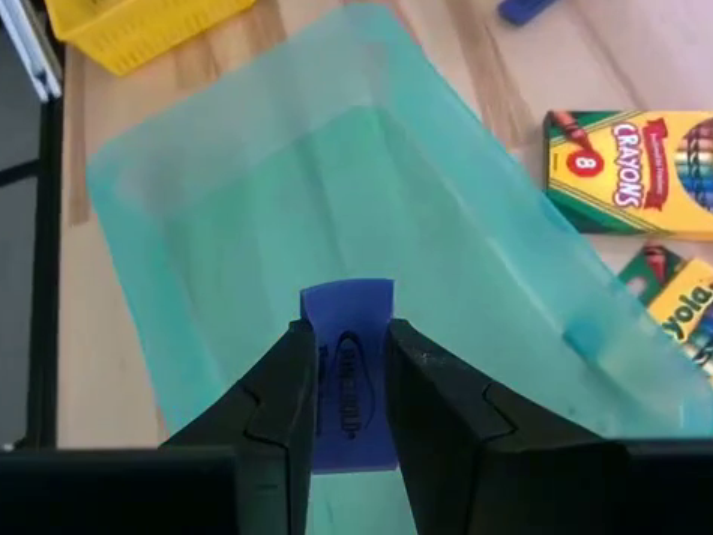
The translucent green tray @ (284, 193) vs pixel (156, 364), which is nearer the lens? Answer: pixel (156, 364)
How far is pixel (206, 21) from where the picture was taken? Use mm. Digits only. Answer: 357
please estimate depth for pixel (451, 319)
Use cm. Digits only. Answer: 26.2
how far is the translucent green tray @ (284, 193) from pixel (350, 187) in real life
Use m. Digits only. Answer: 0.042
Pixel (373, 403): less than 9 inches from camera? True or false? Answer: true
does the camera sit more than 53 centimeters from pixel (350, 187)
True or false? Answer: false
